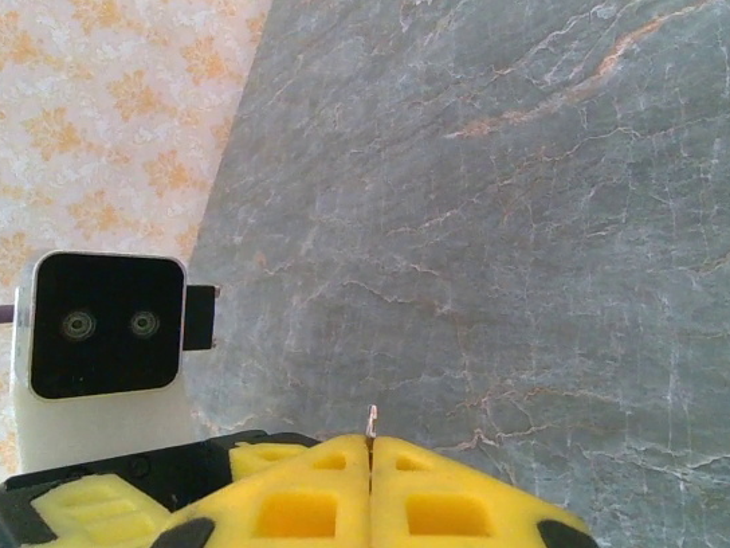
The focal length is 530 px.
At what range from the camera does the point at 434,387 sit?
10.66 inches

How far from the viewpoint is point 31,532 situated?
9.8 centimetres

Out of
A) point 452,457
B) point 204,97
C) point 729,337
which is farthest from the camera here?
point 204,97

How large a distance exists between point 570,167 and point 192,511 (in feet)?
0.722

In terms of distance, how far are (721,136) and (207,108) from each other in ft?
1.910

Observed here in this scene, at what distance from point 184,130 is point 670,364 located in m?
0.596

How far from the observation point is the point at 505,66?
28.3 centimetres

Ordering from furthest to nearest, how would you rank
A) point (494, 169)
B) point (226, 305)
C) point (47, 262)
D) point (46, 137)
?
point (46, 137) > point (226, 305) > point (494, 169) > point (47, 262)

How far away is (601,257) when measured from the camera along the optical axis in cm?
21.5

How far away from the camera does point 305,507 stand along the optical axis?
0.237 ft

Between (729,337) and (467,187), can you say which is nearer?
(729,337)

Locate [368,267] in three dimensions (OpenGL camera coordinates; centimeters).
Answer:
(0.2, 0.4, -33.6)

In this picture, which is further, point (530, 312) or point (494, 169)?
point (494, 169)

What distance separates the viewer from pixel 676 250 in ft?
0.632

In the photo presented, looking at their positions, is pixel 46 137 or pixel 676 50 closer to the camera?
pixel 676 50

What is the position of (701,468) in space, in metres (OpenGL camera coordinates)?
(0.112, -0.064, -0.172)

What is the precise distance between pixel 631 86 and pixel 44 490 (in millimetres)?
249

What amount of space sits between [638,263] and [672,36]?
9.7cm

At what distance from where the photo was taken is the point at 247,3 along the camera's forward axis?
645 millimetres

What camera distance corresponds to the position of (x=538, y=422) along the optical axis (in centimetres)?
22.1

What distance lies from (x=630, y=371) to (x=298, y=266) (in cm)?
26.1

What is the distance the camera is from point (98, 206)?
602 millimetres

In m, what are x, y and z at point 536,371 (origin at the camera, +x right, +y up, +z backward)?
(0.074, -0.042, -0.227)
